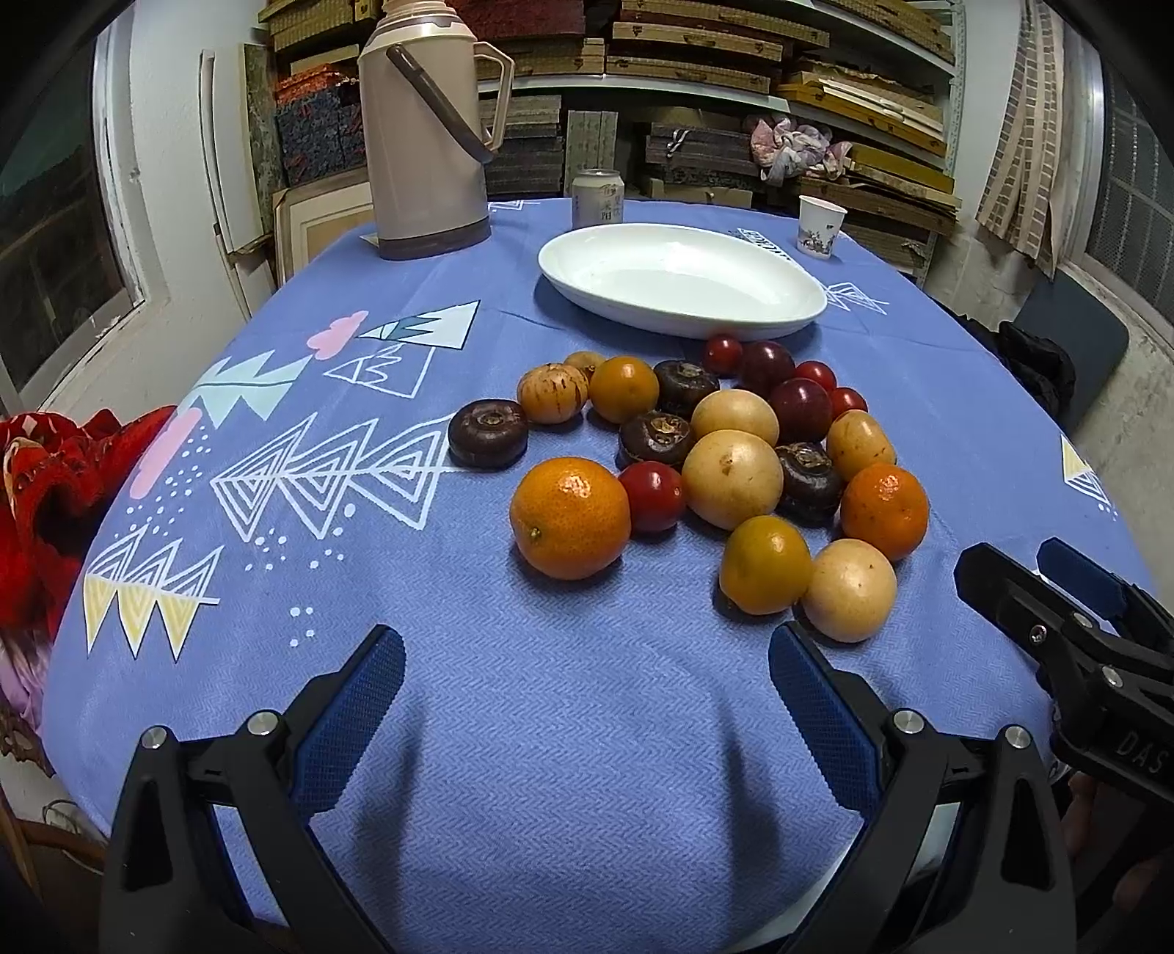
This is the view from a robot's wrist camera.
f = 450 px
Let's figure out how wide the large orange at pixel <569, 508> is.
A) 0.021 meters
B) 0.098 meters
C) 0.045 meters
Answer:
C
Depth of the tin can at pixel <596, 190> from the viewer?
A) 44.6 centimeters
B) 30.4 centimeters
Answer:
A
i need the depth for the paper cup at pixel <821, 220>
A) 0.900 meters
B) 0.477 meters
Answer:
B
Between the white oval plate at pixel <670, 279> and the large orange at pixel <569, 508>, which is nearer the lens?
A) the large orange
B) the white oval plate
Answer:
A
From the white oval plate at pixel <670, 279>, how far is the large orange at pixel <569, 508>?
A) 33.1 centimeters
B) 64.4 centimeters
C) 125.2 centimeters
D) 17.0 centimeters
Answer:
A
